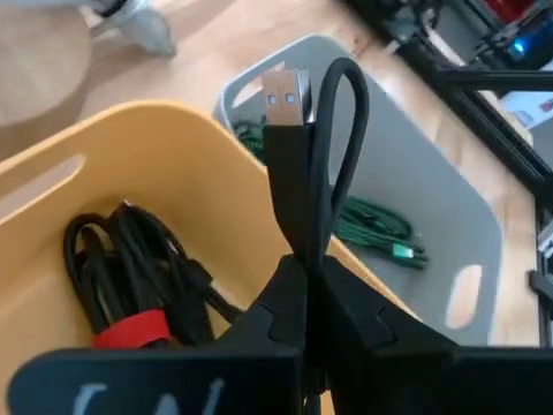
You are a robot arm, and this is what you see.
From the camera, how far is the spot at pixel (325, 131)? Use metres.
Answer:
0.090 m
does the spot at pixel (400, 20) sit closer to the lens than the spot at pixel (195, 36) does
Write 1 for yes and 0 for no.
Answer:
0
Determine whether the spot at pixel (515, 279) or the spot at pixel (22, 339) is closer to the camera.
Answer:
the spot at pixel (22, 339)
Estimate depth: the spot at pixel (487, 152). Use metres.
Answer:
0.530 m
